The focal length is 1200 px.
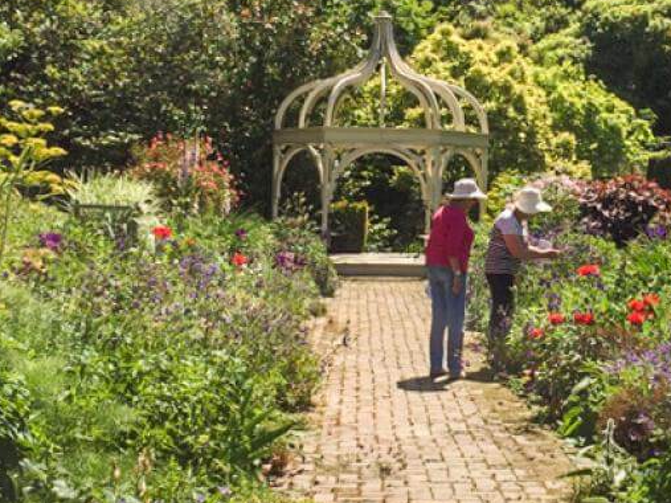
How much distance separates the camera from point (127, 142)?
22090 mm

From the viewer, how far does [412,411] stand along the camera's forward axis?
8895 mm

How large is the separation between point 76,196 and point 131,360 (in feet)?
23.4

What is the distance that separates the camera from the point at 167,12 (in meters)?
23.1

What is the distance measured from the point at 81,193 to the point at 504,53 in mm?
14218

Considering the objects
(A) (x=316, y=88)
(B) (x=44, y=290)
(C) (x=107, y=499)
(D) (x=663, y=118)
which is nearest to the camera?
(C) (x=107, y=499)

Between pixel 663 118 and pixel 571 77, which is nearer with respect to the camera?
pixel 571 77

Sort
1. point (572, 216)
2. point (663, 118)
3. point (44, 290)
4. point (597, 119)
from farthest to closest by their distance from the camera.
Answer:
point (663, 118) → point (597, 119) → point (572, 216) → point (44, 290)

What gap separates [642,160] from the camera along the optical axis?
26332 mm

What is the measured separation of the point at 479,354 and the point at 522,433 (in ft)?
11.9

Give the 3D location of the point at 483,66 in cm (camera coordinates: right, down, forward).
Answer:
(312, -390, 2502)

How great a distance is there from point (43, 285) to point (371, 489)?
305 cm

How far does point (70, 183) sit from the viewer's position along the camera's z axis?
15.2 m

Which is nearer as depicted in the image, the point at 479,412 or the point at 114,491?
the point at 114,491

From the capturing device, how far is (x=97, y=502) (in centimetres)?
465

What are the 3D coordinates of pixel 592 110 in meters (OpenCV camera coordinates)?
(5.68, -3.11, 26.05)

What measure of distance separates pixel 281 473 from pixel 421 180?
13.3 meters

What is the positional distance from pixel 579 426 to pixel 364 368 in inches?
131

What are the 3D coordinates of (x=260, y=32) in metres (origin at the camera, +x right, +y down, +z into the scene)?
(-1.42, -4.15, 22.79)

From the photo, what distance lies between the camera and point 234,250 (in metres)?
13.6

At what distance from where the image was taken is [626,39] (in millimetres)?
35245

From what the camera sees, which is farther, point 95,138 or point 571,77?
point 571,77

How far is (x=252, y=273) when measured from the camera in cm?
1157
